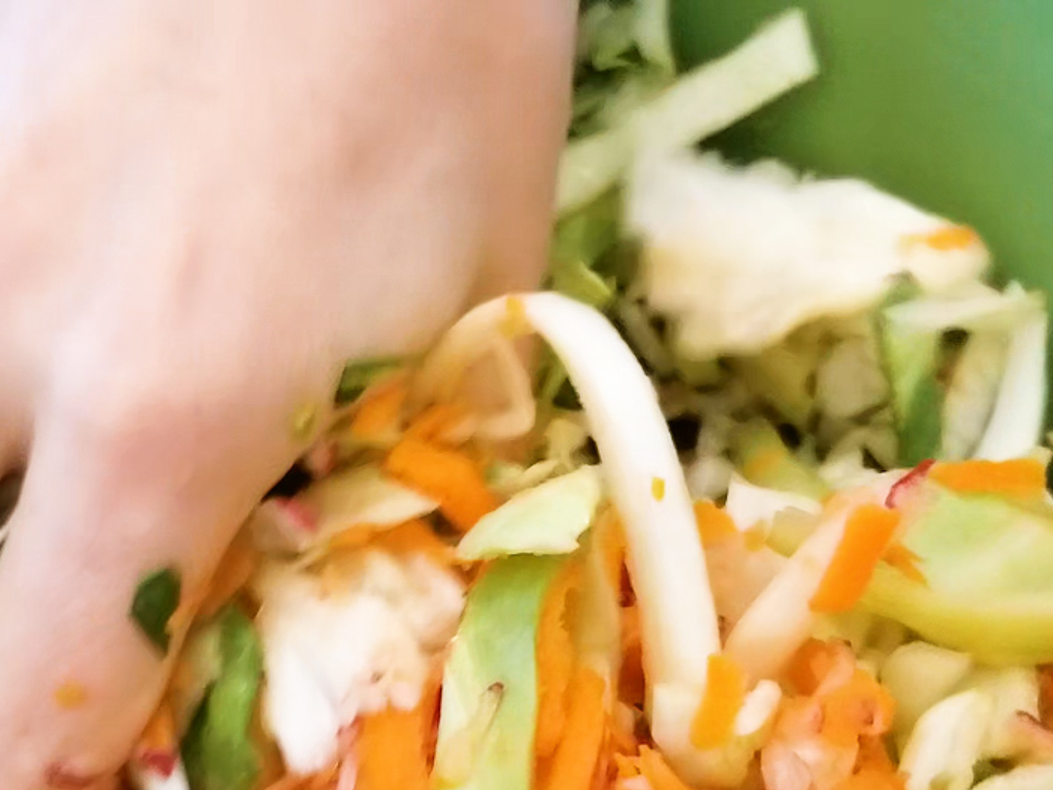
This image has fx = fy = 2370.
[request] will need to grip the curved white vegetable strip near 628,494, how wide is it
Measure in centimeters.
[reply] I'd estimate 1.0 centimeters.
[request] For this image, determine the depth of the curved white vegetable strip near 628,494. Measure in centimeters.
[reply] Around 32.1 centimeters.
